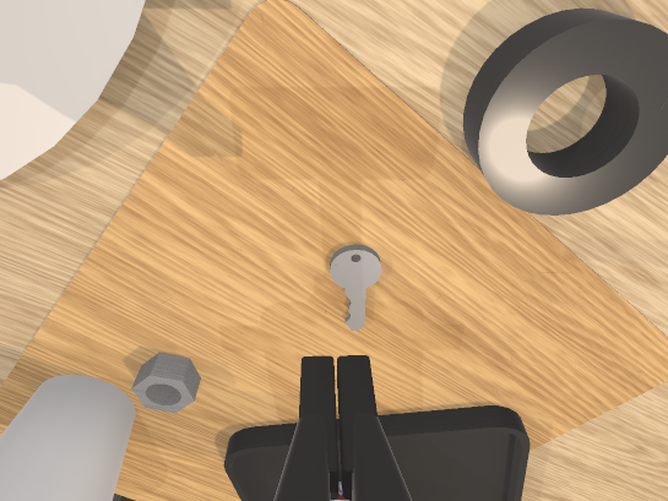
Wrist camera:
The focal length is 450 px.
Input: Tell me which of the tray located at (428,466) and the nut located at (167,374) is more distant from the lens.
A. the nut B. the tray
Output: B. the tray
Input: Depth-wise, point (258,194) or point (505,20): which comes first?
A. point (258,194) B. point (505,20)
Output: B. point (505,20)
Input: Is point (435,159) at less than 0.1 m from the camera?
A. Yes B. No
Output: B. No
